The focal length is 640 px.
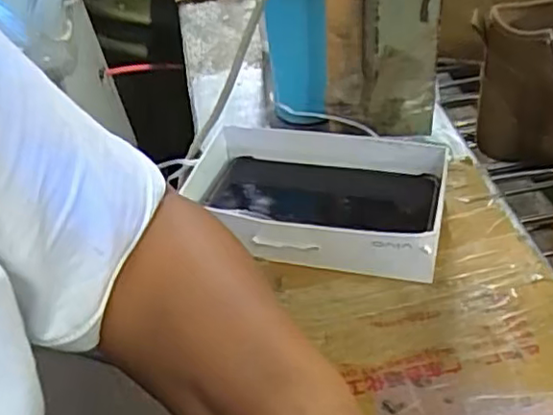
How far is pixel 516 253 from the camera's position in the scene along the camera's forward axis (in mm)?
459

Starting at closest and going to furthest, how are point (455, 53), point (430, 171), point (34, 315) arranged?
point (34, 315)
point (430, 171)
point (455, 53)

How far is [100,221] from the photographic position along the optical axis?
11.42 inches

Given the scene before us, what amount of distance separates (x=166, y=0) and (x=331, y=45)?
0.693 metres

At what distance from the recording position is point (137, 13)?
1.152m

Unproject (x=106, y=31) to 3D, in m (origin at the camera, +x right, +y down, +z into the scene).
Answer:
(-0.310, -0.323, 1.197)

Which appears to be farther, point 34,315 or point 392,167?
point 392,167

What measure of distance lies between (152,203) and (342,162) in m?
0.212

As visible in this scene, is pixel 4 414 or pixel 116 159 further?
pixel 116 159

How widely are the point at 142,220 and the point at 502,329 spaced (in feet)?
0.797

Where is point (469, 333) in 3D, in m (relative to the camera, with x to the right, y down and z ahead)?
(0.125, 0.082, 0.410)

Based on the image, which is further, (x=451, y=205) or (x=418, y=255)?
(x=451, y=205)

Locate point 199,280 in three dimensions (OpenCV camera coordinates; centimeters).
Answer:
(-3.5, 3.3, 29.6)

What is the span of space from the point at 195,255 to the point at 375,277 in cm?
18.0

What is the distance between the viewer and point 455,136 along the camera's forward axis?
568 mm

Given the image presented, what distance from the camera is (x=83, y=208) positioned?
11.05 inches

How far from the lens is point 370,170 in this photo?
506mm

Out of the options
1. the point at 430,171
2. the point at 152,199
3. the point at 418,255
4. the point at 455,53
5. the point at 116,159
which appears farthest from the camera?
the point at 455,53

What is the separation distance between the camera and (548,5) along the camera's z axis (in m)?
0.511

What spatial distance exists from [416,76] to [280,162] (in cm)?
13.0

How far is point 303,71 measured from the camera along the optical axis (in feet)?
2.219

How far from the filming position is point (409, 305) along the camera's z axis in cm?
43.4

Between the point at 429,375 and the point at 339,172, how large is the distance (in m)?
0.187
